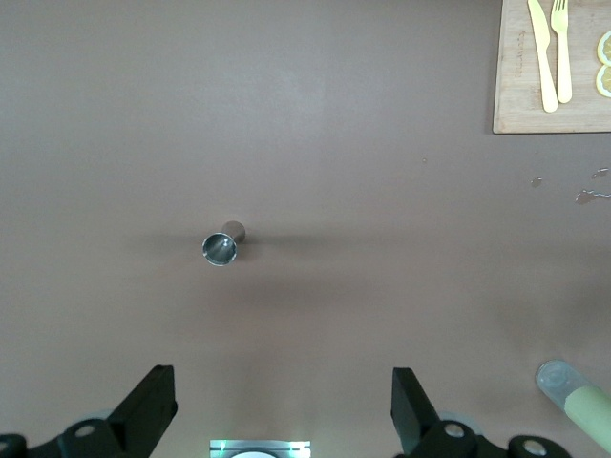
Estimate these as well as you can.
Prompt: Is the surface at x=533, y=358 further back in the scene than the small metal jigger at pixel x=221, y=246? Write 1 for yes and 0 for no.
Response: 1

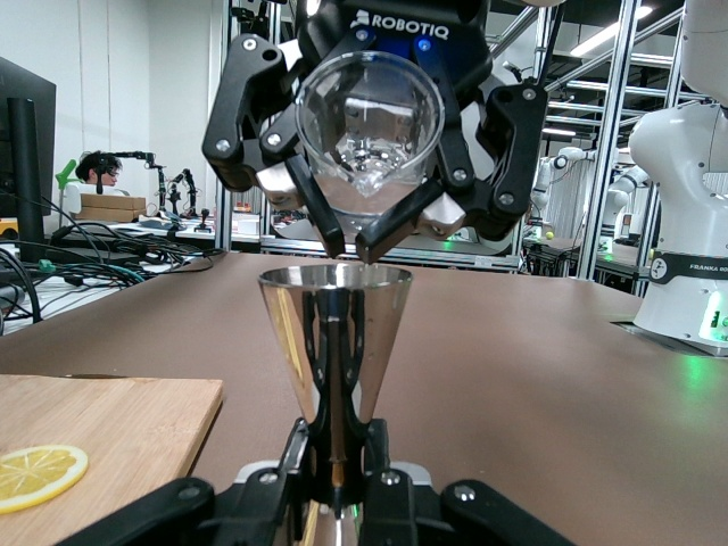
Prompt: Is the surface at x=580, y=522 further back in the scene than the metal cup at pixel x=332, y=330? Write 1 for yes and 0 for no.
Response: 1

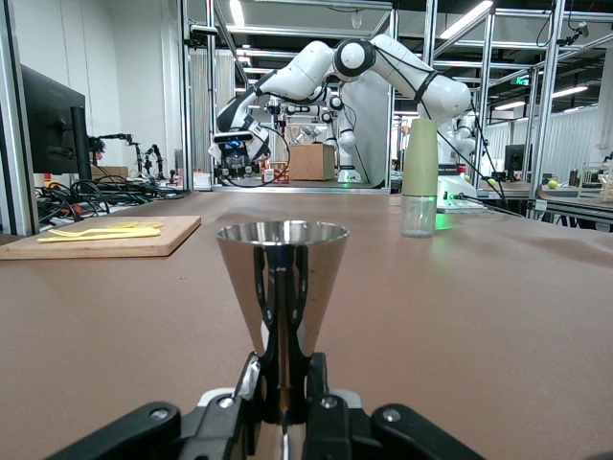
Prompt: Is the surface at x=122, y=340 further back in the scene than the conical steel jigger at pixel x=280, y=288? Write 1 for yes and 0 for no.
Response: 1

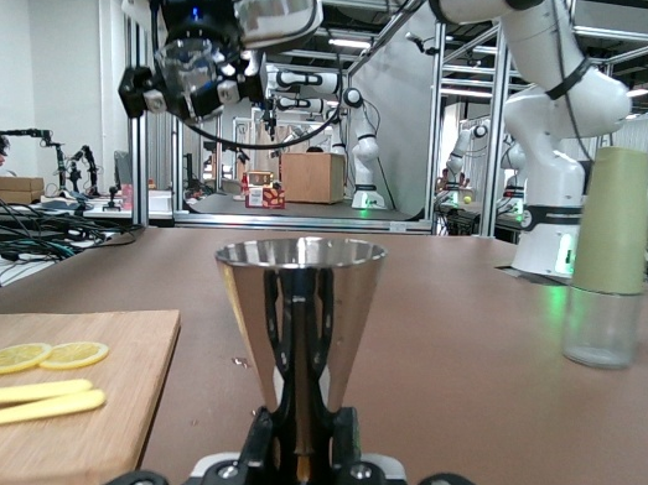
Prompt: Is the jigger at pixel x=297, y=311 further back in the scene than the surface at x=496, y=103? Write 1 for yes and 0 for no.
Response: 0

